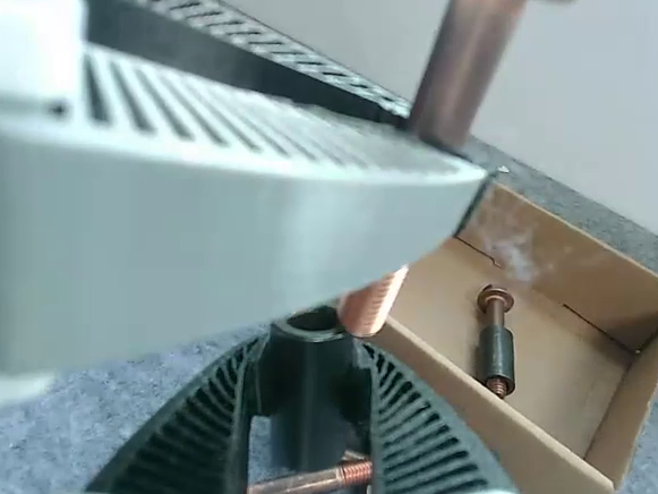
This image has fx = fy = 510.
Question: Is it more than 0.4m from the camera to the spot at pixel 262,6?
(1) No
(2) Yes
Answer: (2)

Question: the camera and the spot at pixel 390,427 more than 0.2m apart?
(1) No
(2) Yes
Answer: (1)

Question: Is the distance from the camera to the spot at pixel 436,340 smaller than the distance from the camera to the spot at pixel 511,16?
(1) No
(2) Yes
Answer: (1)

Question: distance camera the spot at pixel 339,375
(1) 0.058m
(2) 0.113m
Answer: (2)

